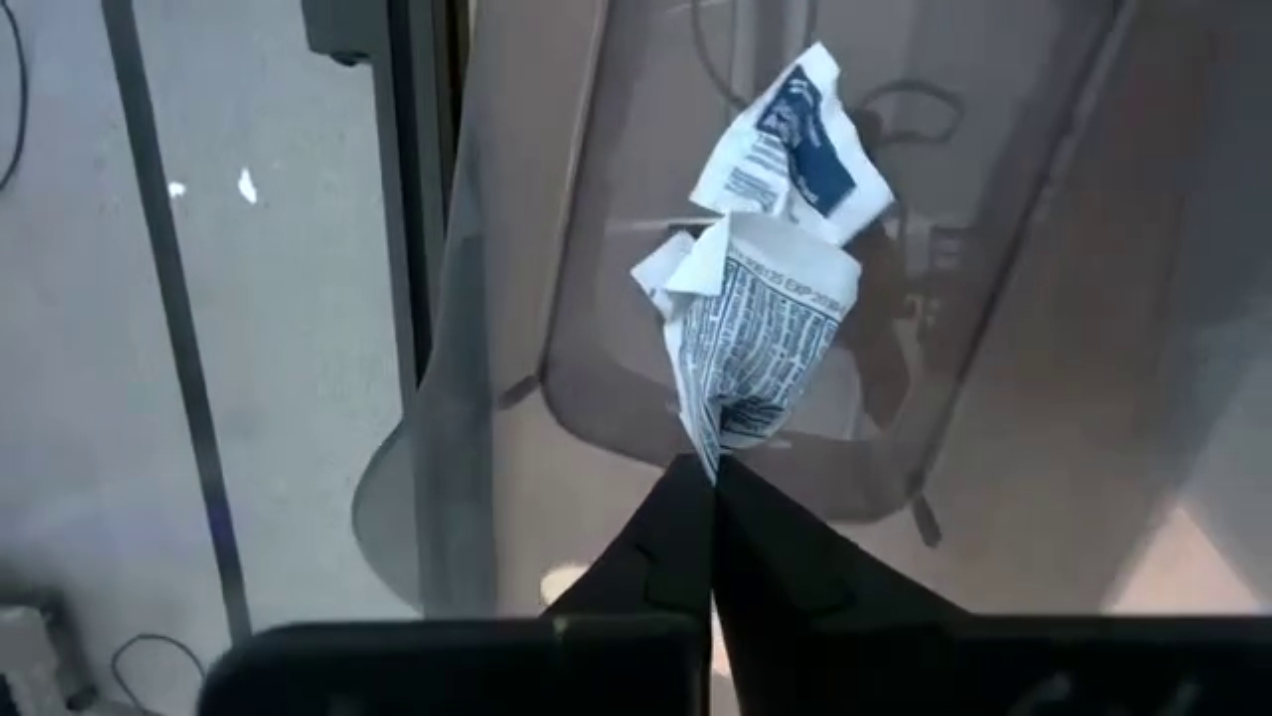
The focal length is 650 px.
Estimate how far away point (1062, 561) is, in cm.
18.6
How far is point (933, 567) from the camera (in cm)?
19.6
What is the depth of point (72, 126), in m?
1.049
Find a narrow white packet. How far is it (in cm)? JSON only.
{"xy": [788, 170], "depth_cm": 16.2}
